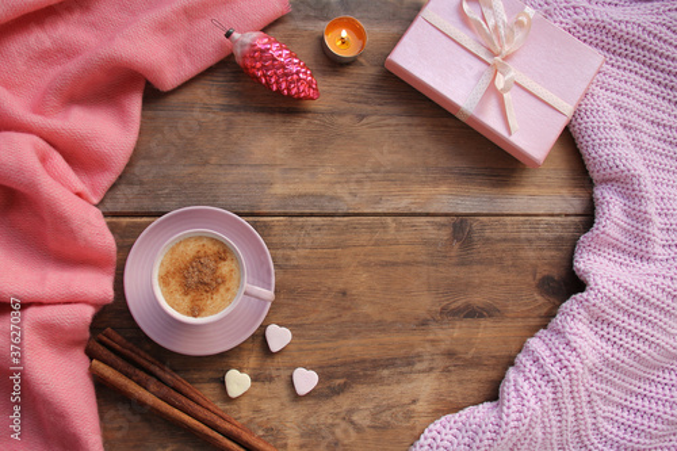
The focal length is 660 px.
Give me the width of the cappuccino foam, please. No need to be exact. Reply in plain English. Around 0.07 m across.
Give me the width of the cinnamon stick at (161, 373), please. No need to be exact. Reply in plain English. Around 0.01 m across.
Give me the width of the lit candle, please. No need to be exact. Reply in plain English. Around 0.04 m across.
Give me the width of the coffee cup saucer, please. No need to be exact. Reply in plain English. Around 0.13 m across.
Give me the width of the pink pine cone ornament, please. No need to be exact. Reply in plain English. Around 0.04 m across.
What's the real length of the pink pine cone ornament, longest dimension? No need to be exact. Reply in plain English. I'd put the pink pine cone ornament at 0.10 m.
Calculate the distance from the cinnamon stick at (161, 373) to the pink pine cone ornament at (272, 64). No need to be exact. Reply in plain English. About 0.28 m apart.
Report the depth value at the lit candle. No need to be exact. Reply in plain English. About 0.62 m from the camera.
